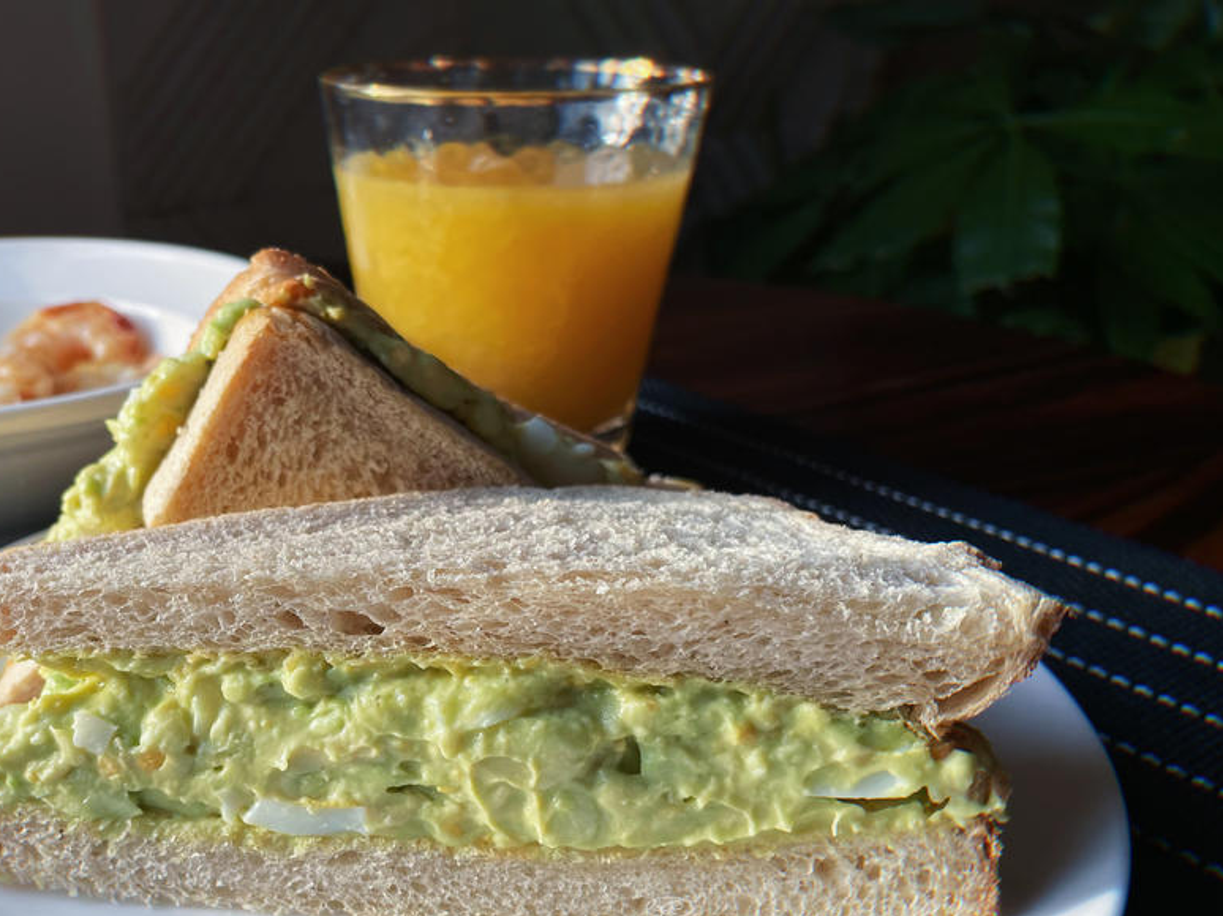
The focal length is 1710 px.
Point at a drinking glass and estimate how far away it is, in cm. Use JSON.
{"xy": [519, 215], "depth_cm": 34.4}
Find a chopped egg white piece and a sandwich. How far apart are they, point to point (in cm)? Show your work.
Chopped egg white piece: at (305, 818), depth ≈ 23.1 cm
Sandwich: at (503, 716), depth ≈ 22.0 cm
Offset across the image ≈ 3.0 cm
Depth offset = 23.1 - 22.0 = 1.1 cm
Total distance = √(offset across the image² + depth offset²) = √(3.0² + 1.1²) = 3.2 cm
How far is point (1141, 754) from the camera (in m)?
0.250
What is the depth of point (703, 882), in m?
0.222
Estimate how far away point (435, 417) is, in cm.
26.4
